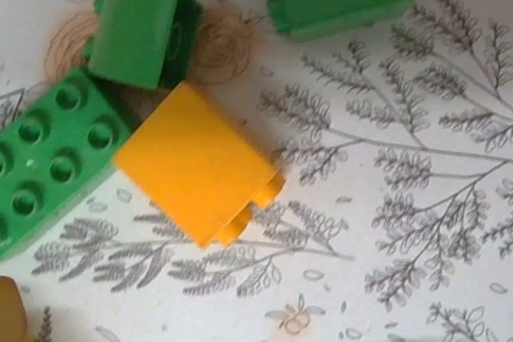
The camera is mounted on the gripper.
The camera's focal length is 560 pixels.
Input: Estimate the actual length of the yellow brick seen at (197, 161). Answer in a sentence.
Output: I'd put the yellow brick seen at (197, 161) at 45 millimetres.
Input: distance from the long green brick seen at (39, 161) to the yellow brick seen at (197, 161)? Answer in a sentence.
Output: My estimate is 55 millimetres.
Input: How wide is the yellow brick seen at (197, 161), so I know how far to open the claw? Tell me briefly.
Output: Something like 32 millimetres.
